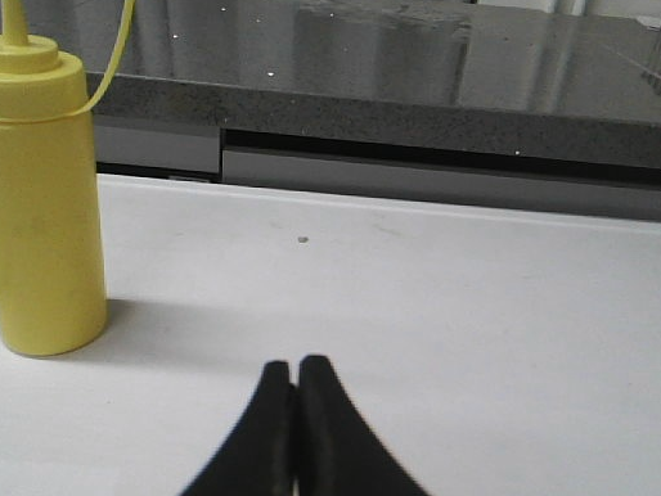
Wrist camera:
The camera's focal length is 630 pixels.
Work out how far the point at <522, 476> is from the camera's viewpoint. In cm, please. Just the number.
32.8
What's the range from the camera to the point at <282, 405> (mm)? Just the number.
96
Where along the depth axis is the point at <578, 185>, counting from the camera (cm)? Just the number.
59.9
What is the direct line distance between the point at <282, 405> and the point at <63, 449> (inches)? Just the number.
10.1
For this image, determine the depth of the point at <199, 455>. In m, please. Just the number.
0.316
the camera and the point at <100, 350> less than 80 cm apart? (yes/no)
yes
